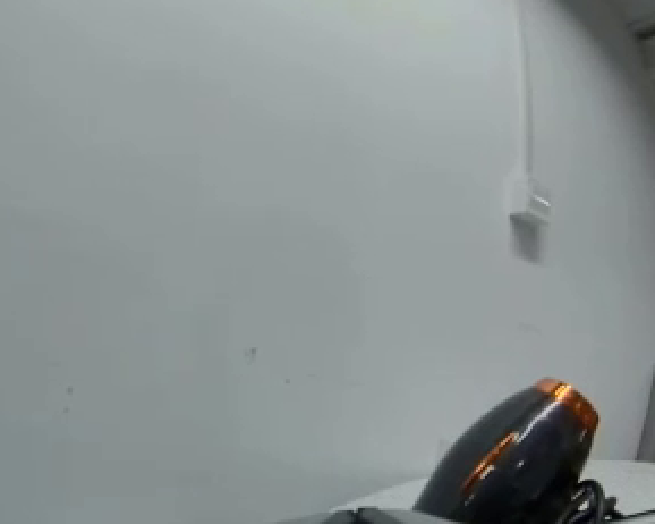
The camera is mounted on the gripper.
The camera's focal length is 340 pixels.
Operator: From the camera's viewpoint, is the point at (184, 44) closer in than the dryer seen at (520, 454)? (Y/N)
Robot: N
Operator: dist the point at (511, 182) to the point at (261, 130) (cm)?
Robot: about 51.3 cm
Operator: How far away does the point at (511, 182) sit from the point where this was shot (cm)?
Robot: about 68.5 cm
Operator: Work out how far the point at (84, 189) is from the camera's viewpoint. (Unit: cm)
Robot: about 40.1 cm
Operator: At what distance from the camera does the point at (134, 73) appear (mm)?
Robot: about 443 mm
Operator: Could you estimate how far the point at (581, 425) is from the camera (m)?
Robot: about 0.169 m
